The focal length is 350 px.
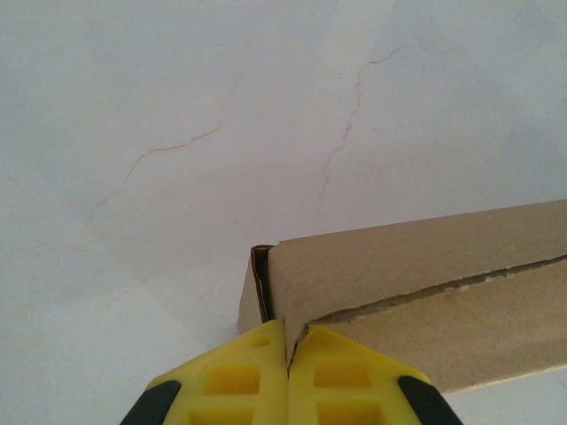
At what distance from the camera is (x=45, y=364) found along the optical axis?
8.65 inches

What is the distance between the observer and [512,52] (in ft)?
1.367

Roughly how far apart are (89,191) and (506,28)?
509 millimetres

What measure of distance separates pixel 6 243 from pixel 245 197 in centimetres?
17.5

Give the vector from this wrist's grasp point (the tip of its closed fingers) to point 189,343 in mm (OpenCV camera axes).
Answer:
(-66, 55, 144)

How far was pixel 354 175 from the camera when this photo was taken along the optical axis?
31.2 cm

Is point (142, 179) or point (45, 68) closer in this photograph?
point (142, 179)

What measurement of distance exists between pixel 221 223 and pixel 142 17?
0.791ft

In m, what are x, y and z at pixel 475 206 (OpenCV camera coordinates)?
(0.175, -0.005, 0.317)

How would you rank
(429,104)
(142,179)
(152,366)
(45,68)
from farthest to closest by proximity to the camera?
1. (429,104)
2. (45,68)
3. (142,179)
4. (152,366)

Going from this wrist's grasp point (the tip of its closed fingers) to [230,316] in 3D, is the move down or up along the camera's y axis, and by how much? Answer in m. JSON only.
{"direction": "down", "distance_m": 0.040}

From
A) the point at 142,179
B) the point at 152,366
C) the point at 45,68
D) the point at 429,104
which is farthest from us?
the point at 429,104

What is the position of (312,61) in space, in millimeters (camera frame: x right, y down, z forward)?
(29, -157, 361)

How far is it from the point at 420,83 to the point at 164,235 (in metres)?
0.304

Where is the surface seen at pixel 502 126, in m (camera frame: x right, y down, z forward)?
(0.231, -0.091, 0.364)

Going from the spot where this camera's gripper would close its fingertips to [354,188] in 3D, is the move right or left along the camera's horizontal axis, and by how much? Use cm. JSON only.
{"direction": "right", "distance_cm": 6.1}

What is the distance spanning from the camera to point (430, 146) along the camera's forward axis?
0.339 metres

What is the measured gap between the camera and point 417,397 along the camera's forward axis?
0.057 metres

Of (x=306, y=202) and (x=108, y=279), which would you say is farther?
(x=306, y=202)

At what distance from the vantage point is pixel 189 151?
297mm

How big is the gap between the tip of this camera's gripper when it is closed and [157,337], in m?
0.174

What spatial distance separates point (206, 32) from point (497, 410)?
416 mm

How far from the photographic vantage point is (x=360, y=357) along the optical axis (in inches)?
2.82

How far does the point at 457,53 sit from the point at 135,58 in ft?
1.158

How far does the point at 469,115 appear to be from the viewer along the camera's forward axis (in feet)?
1.193

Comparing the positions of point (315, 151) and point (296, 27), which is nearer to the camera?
point (315, 151)

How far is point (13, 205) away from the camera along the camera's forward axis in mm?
257
